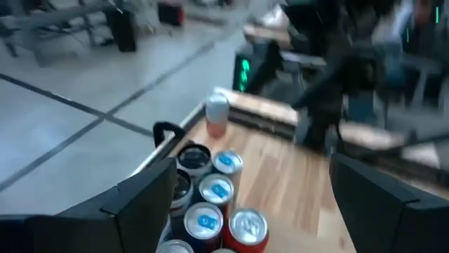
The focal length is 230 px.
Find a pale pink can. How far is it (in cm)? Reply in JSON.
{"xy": [217, 102], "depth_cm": 63.5}
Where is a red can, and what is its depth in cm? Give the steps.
Pixel: (245, 232)
Edges: (224, 230), (268, 230)
Size in the image = 268 - 224 = 44 px
Physical size ≈ 6.0 cm
Distance from the camera = focal length * physical size / size in the image = 230 * 6.0 / 44 = 31.4 cm
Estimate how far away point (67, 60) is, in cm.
305.7
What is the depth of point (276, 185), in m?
0.577
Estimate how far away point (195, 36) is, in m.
4.117
